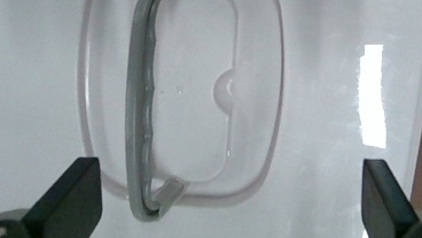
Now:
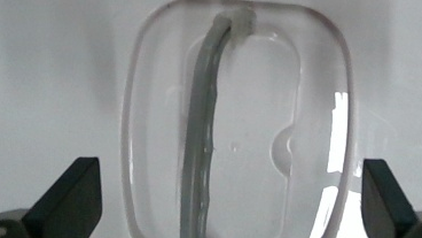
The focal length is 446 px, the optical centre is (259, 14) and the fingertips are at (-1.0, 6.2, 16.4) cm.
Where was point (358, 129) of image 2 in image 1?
[290, 73]
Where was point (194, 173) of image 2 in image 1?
[135, 112]
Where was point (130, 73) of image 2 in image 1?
[83, 23]
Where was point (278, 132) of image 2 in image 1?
[218, 76]
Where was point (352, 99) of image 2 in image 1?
[284, 47]
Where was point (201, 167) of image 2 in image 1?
[143, 104]
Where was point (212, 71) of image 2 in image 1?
[149, 19]
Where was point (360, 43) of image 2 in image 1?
out of view
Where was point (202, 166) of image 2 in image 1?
[144, 103]
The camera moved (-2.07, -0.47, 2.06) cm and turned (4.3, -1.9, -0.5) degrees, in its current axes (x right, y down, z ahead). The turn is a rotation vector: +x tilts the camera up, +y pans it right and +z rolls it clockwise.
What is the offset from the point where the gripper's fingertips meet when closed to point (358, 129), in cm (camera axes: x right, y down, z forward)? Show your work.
Match in image 1: (290, 73)
Lens distortion: small
With the camera's turn undone = (290, 73) rotated by (-4.3, 1.9, 0.5) degrees = (305, 108)
Disparity in x = 305 - 358 = -53 px
Pixels from centre = 305 - 259 = 46 px
Depth = (focal length × move right - pixels from centre × move ahead) / disparity = (446 × (-2.07) - 46 × 2.06) / (-53) = (-923.22 - 94.76) / (-53) = -1017.98 / (-53) = 19.2 cm
Right of the camera = (x - centre x) × depth / focal length = (358 - 259) × 19.2 / 446 = 4.3 cm
Down from the camera = (y - centre y) × depth / focal length = (129 - 14) × 19.2 / 446 = 5.0 cm
Offset = (right, down, depth) - fingertips = (4.3, 5.0, 19.2) - (-1.0, 6.2, 16.4) = (5.3, -1.2, 2.8) cm
Between the fingers? no
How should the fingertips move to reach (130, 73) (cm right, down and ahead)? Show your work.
Match in image 1: (83, 23)
Lens distortion: small
With the camera's turn undone = (83, 23) rotated by (-4.3, 1.9, 0.5) degrees = (99, 55)
Disparity in x = 99 - 130 = -31 px
Pixels from centre = 99 - 259 = -160 px
Depth = (focal length × move right - pixels from centre × move ahead) / disparity = (446 × (-2.07) - (-160) × 2.06) / (-31) = (-923.22 - (-329.6)) / (-31) = -593.62 / (-31) = 19.1 cm
Right of the camera = (x - centre x) × depth / focal length = (130 - 259) × 19.1 / 446 = -5.5 cm
Down from the camera = (y - centre y) × depth / focal length = (73 - 14) × 19.1 / 446 = 2.5 cm
Offset = (right, down, depth) - fingertips = (-5.5, 2.5, 19.1) - (-1.0, 6.2, 16.4) = (-4.5, -3.7, 2.7) cm
Between the fingers? no
